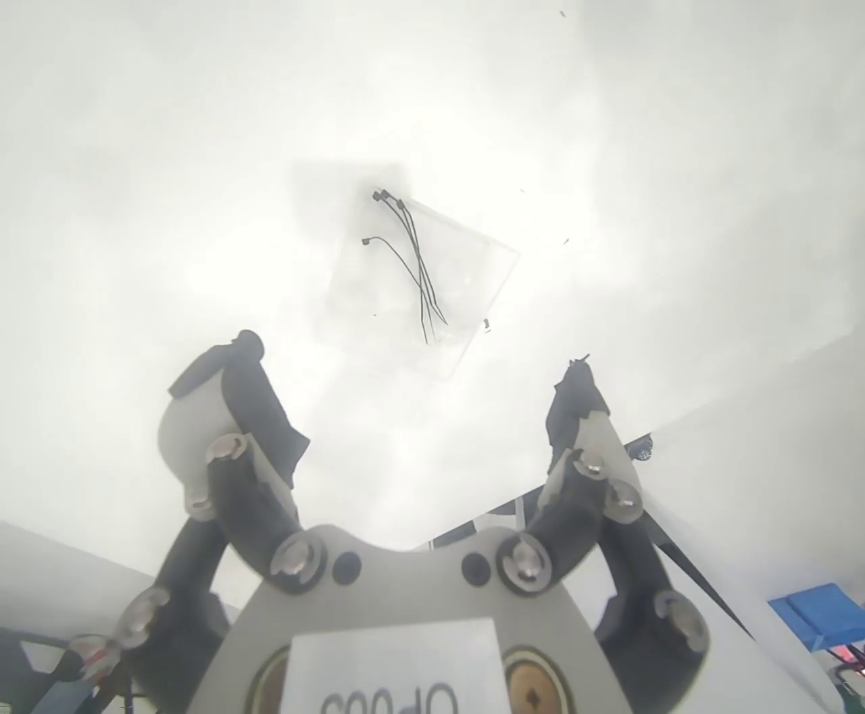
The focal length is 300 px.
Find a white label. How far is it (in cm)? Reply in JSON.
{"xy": [442, 668], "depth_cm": 4.7}
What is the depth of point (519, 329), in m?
0.238
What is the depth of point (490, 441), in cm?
29.4
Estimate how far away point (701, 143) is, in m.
0.186
